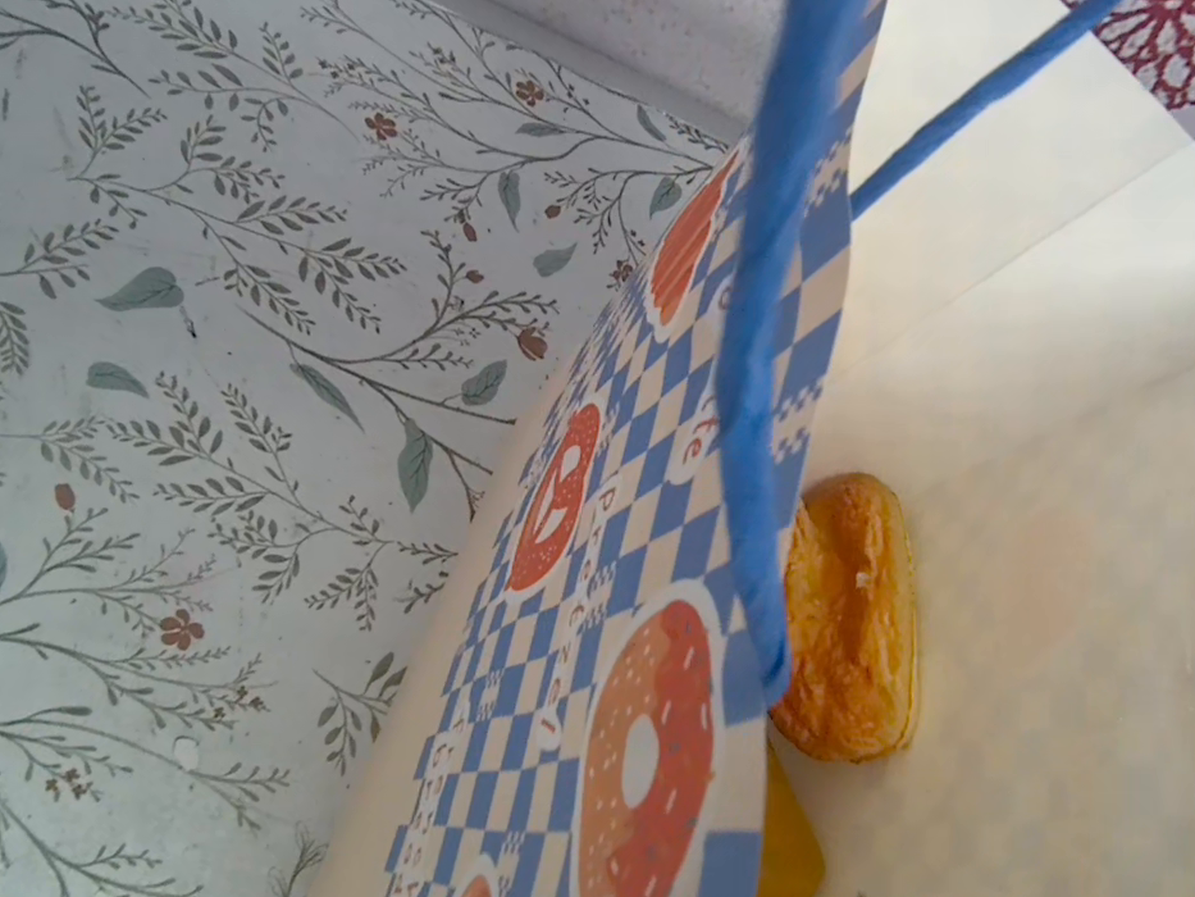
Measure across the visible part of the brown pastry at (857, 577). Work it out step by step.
True span ≈ 10.0 cm
Endpoints: (840, 757), (867, 475)
Apparent span = √((867 − 840)² + (757 − 475)²) = 283 px
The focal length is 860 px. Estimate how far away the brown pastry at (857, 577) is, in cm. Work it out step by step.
Distance from the camera = focal length × true span ÷ apparent span = 860 × 10.0 ÷ 283 = 30.4 cm
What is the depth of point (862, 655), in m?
0.301
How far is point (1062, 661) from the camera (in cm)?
24.9
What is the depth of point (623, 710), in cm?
14.4
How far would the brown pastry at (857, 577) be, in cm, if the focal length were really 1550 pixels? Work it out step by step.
Distance from the camera = focal length × true span ÷ apparent span = 1550 × 10.0 ÷ 283 = 54.8 cm
